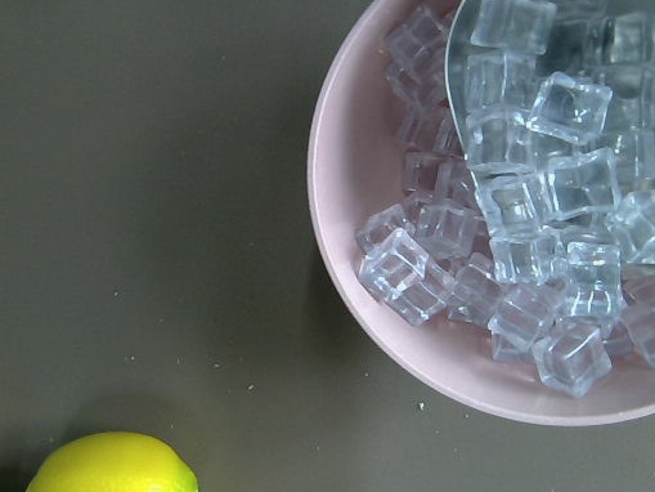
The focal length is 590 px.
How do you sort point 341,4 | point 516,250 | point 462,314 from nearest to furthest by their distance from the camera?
point 516,250 → point 462,314 → point 341,4

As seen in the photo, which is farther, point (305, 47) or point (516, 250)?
point (305, 47)

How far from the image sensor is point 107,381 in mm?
364

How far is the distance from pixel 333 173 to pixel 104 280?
176 mm

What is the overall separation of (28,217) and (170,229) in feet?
0.298

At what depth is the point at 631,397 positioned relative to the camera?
0.243 m

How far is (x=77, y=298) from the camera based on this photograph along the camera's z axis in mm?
363

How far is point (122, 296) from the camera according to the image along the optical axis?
14.18 inches

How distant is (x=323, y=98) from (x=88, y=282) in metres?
0.206

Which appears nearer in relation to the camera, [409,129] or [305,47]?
[409,129]

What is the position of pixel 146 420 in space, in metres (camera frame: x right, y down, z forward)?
(-0.110, 0.106, 0.363)

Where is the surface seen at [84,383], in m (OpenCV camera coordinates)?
(-0.149, 0.084, 0.366)

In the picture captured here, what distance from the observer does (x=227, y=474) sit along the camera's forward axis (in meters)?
0.359

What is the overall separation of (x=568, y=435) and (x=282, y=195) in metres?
0.210

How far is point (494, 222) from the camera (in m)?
0.251

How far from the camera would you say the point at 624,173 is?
0.778ft

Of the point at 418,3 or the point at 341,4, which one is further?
the point at 341,4

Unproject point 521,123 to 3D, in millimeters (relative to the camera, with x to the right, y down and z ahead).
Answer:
(80, -50, 244)

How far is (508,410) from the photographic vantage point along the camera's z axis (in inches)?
9.51

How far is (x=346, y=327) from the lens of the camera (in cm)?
34.6

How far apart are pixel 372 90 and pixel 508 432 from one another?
205 mm

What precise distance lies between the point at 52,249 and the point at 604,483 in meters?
0.349

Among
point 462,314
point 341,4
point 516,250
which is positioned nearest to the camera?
point 516,250
